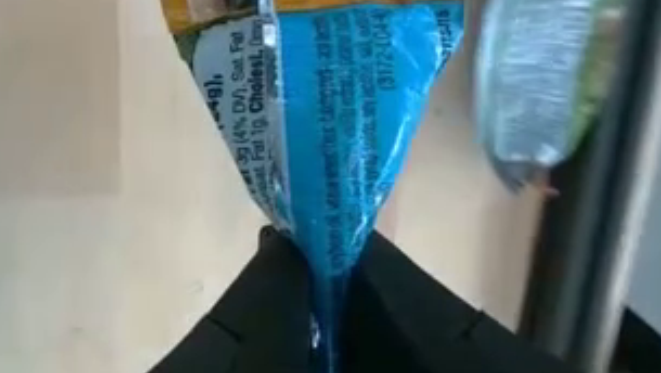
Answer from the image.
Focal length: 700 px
distance camera the spot at column 464, row 146 23.8 cm
For this photo, is the spot at column 633, row 94 or the spot at column 248, row 120 closer to the camera? the spot at column 248, row 120
distance from camera to the spot at column 172, row 322? 22.7 cm
Give me the range from the camera to the spot at column 527, row 85. 21.3 cm
how far is the spot at column 612, row 14 from the spot at column 287, row 204 in real life 15.8 cm
whether the spot at column 287, row 204 is farther from the viewer than the spot at column 612, row 14 no
